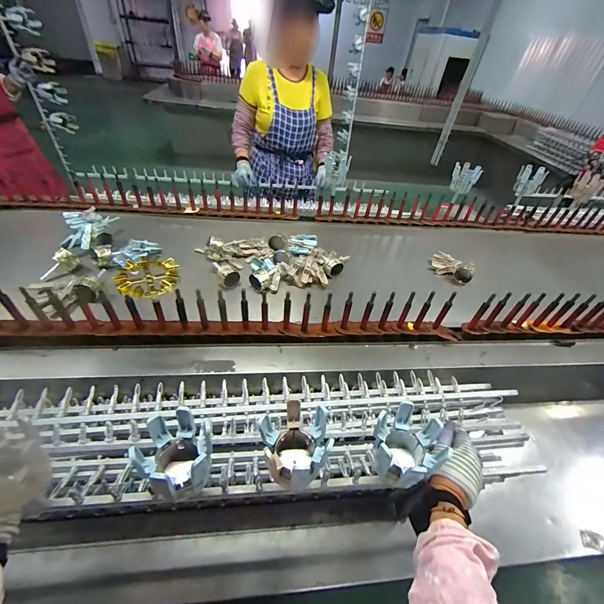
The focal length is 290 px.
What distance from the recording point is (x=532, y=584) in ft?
3.766

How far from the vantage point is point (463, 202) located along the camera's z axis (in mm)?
1295

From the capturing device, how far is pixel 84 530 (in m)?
0.598

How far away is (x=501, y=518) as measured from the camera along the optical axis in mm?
715

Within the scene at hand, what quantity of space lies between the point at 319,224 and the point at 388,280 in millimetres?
442

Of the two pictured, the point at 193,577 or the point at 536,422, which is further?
the point at 536,422

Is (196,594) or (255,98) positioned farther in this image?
(255,98)

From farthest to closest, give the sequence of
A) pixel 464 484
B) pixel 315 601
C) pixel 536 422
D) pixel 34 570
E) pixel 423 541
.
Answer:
pixel 315 601 > pixel 536 422 > pixel 34 570 > pixel 464 484 > pixel 423 541

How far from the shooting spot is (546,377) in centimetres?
83.5

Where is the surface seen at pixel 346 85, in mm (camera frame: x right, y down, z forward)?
(319, -1536, 2077)

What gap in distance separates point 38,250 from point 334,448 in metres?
1.363

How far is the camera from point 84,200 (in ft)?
3.716

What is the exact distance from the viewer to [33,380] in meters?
0.639

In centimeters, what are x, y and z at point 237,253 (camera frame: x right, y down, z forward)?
(-22.7, -17.3, 103.5)

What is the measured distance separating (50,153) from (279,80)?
5.355 feet

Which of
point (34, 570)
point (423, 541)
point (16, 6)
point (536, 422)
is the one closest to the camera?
point (423, 541)

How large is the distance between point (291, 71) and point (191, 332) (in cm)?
148.2

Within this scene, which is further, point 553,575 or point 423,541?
point 553,575

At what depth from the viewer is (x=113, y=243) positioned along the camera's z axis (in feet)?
3.428

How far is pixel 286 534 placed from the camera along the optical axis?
2.106ft

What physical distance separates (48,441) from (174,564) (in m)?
0.357

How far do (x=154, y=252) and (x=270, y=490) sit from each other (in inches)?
32.70

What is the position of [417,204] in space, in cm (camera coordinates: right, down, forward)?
(49.7, -42.0, 125.7)
